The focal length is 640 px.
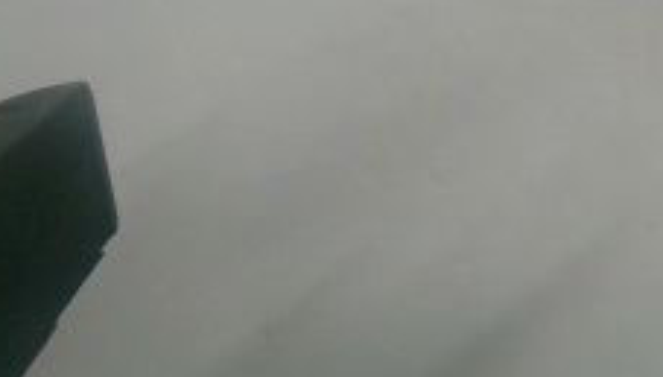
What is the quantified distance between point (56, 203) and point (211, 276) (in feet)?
0.21

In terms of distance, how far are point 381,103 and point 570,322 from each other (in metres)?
0.07

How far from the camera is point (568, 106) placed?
170 millimetres

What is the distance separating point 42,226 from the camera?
0.08 m

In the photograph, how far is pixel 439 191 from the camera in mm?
154

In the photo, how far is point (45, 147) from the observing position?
7.7 centimetres

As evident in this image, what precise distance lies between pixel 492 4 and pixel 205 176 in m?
0.10

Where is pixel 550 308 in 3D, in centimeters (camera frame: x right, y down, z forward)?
(5.0, 2.7, 14.2)

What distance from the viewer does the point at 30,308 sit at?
2.96 inches

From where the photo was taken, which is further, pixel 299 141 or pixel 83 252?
pixel 299 141

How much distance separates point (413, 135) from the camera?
0.16 metres

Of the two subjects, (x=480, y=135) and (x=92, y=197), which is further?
(x=480, y=135)

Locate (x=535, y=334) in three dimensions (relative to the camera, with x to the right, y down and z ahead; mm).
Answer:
(46, 32, 139)

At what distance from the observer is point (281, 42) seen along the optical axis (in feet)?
0.56

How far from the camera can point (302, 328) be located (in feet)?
0.45

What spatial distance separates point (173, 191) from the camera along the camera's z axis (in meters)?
0.15

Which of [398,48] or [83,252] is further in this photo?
[398,48]

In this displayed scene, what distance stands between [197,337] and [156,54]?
7.4 centimetres

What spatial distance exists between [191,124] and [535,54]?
98mm

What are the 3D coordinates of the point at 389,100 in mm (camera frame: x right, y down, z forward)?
(16, -23, 165)

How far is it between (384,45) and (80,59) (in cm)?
7.8
